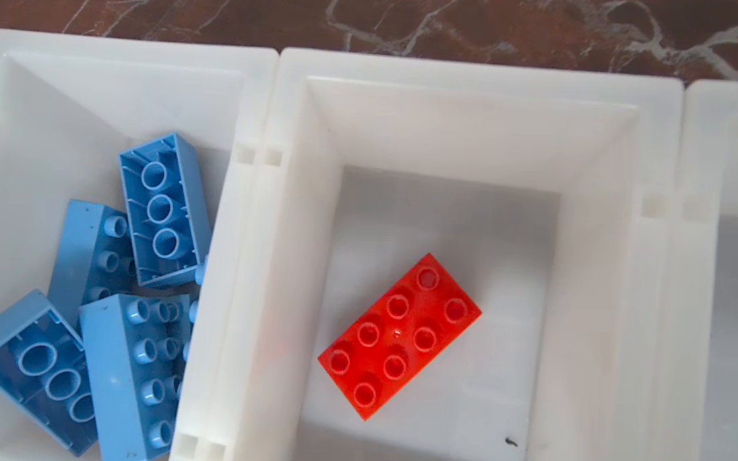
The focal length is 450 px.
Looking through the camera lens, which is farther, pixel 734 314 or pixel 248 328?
pixel 734 314

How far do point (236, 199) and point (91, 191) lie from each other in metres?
0.12

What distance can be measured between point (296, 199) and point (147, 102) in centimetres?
8.7

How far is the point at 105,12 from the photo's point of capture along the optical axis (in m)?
0.27

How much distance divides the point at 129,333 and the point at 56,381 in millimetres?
35

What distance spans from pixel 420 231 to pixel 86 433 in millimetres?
171

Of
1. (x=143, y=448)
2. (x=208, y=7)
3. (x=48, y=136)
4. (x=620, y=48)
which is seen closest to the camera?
(x=143, y=448)

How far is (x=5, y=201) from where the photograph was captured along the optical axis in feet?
0.57

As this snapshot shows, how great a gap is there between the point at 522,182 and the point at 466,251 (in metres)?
0.04

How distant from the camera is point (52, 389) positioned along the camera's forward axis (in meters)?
0.17

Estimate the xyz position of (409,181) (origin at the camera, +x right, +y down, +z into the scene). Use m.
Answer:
(0.018, -0.021, 0.219)

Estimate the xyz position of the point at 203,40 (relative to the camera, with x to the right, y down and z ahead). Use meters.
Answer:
(-0.092, -0.097, 0.253)

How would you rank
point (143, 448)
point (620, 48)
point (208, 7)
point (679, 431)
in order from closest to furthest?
point (679, 431), point (143, 448), point (620, 48), point (208, 7)

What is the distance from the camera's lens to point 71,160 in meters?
0.20

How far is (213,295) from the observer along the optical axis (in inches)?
5.55

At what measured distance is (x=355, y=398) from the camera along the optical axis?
0.598ft

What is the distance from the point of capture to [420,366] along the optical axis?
18.5 cm

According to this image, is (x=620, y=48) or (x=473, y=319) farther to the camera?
(x=620, y=48)

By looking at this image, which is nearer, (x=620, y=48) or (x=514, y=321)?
(x=514, y=321)

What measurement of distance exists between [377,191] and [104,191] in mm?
140

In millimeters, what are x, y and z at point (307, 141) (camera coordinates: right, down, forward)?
(-22, -28, 159)

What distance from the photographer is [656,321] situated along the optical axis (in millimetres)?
125

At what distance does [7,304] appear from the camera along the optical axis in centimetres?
17.9
